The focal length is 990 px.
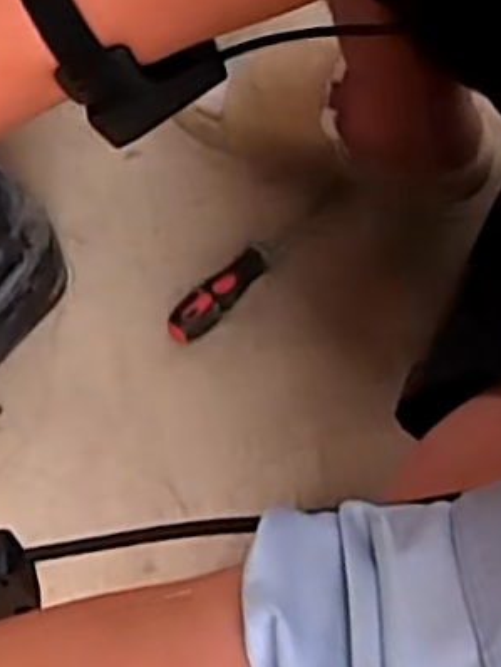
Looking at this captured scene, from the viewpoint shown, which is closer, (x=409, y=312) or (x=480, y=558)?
(x=480, y=558)

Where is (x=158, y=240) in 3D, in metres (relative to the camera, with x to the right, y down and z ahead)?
(-0.080, -0.081, 0.860)

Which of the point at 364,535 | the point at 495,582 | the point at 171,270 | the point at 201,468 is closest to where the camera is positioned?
the point at 495,582

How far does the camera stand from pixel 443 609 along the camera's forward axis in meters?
0.208

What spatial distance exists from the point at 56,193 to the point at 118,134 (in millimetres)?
392

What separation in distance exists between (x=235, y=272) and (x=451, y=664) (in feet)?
2.075

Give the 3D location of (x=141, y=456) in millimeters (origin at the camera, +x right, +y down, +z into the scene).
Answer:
(-84, 95, 777)

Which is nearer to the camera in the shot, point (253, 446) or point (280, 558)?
point (280, 558)

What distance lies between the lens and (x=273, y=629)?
8.22 inches

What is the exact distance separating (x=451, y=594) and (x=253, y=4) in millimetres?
272

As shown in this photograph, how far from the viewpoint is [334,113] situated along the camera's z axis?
79.4 centimetres

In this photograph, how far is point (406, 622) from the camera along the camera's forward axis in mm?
209

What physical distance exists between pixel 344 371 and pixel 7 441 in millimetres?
271

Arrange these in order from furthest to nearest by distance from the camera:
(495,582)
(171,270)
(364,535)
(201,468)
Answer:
1. (171,270)
2. (201,468)
3. (364,535)
4. (495,582)

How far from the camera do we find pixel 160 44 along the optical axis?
0.408 m

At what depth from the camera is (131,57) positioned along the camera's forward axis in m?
0.410

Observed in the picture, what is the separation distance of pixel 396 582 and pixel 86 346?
0.629 m

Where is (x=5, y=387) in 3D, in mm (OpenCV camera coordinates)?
(-196, 43, 801)

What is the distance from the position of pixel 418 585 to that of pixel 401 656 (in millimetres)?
16

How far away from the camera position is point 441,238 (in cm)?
85.8

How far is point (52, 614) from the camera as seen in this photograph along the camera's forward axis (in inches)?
10.40

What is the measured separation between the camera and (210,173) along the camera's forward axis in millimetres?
873

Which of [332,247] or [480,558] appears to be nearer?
[480,558]
